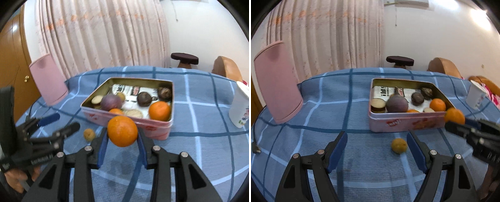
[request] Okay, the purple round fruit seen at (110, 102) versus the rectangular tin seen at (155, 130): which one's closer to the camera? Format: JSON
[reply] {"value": "rectangular tin"}
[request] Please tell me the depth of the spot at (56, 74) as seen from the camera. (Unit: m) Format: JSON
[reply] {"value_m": 0.342}
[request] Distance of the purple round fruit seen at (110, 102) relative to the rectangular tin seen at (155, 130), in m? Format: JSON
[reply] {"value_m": 0.112}
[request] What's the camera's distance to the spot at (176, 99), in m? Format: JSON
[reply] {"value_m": 0.234}
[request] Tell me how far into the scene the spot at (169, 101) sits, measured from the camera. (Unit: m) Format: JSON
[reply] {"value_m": 0.227}
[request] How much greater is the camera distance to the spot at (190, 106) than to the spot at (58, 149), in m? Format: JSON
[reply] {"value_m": 0.114}
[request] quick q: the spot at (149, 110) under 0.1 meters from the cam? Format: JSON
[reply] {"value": false}
